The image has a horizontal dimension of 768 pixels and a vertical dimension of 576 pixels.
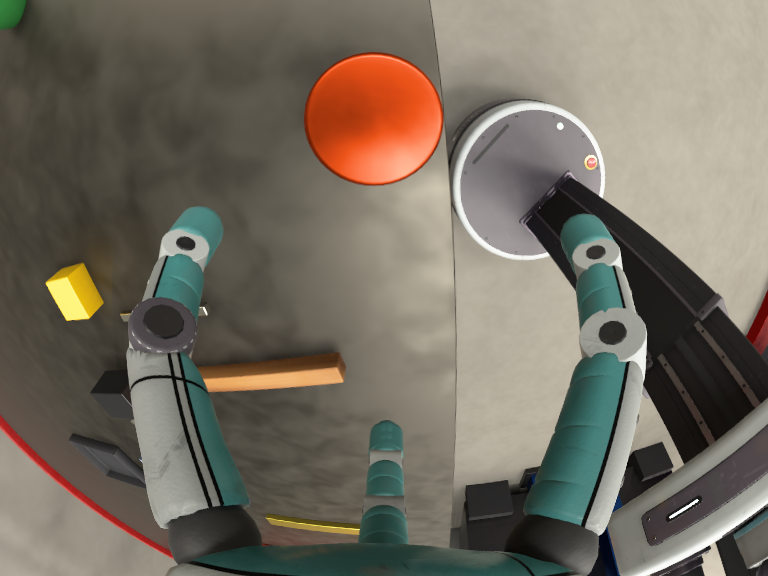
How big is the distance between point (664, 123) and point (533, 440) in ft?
6.81

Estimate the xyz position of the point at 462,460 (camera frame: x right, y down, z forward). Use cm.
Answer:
(56.6, 124.3, 223.9)

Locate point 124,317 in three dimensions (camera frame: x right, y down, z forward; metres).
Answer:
(-0.315, 0.036, 0.337)

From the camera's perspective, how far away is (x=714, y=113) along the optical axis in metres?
0.88

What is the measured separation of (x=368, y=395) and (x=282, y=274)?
0.18 m

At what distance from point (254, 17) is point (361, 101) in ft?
0.38

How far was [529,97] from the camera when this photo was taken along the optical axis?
997mm

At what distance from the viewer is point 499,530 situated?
2.15m

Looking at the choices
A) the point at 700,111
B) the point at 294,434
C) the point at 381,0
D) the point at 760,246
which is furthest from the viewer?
the point at 760,246

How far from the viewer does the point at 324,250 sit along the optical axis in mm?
293

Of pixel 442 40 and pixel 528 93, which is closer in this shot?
pixel 442 40

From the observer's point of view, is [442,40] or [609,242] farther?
[442,40]

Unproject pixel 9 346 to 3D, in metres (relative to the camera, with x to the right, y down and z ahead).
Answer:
(-0.828, 0.129, 0.432)

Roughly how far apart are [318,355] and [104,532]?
3392 millimetres

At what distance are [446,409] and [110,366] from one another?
50.3 centimetres

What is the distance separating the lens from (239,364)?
374 mm

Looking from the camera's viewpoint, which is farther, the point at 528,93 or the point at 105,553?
the point at 105,553

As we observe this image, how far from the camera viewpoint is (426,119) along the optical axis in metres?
0.20

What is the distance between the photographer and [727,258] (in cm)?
125.9

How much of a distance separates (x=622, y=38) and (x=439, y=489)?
1.51 meters

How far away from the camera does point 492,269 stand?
1.38 metres

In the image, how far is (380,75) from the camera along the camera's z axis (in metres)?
0.18

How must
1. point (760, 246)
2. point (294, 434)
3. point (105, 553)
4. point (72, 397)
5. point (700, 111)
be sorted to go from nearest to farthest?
point (294, 434) → point (72, 397) → point (700, 111) → point (760, 246) → point (105, 553)
